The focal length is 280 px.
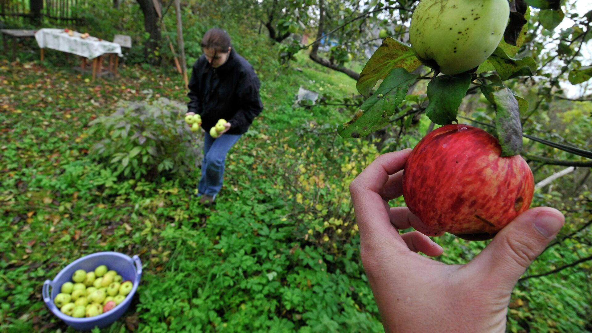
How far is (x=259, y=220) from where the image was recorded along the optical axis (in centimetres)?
314

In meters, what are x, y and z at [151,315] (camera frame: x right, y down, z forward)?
(-1.09, 1.13, 2.14)

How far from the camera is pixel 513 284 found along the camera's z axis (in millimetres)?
589

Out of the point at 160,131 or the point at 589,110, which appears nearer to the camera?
the point at 160,131

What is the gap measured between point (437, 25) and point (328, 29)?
18.2 feet

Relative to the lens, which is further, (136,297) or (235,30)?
(235,30)

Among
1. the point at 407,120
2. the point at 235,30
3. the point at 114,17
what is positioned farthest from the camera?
the point at 235,30

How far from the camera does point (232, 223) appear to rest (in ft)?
9.93

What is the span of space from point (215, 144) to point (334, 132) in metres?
1.45

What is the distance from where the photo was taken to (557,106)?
7262mm

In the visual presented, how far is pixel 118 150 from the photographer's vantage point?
3537 mm

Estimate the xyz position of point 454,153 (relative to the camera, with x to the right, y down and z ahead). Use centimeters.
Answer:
(34, -3, 61)

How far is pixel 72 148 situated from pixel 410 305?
15.6ft

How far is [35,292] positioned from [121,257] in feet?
2.17

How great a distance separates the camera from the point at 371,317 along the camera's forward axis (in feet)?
7.45

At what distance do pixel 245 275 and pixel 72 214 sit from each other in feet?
6.57

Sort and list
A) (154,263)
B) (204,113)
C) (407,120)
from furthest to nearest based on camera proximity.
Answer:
1. (204,113)
2. (154,263)
3. (407,120)

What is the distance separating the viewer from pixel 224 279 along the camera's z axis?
2.38 metres

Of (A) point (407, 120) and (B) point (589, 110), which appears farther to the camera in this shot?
(B) point (589, 110)

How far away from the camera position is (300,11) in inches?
79.2

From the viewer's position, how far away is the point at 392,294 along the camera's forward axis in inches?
28.8

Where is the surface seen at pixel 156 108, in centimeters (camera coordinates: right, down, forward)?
(-171, -70, 348)

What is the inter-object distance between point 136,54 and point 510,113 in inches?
343
